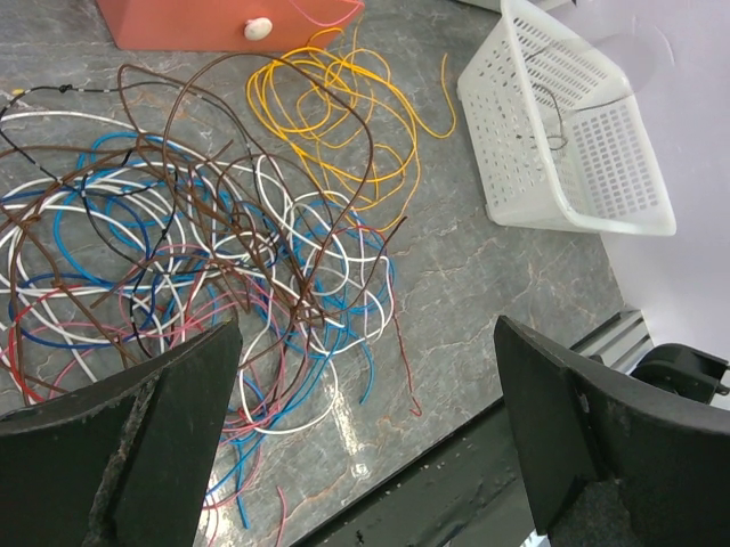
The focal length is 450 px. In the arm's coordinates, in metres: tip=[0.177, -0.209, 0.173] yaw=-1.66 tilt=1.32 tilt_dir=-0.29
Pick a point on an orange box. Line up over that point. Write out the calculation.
Orange box: pixel (171, 25)
Spot straight below the gripper: (200, 383)
Gap right in the image ≈ -0.061 m
Gap up in the image ≈ 0.222 m
Image right, in the arm's axes = (cos(yaw), sin(yaw)) = (cos(-1.66), sin(-1.66)) = (-0.089, -0.996)
Image up, in the arm's axes = (-sin(yaw), cos(yaw)) = (0.996, -0.089)
Move = gap right × image right + gap up × image up = -0.061 × (-0.089, -0.996) + 0.222 × (0.996, -0.089) = (0.227, 0.041) m
Goal = tip + move = (0.177, -0.209) + (0.227, 0.041) = (0.404, -0.168) m
Distance to move = √(0.227² + 0.041²) = 0.231 m
Lined up before the move (within 0.02 m)? 0.231 ≥ 0.02, so no
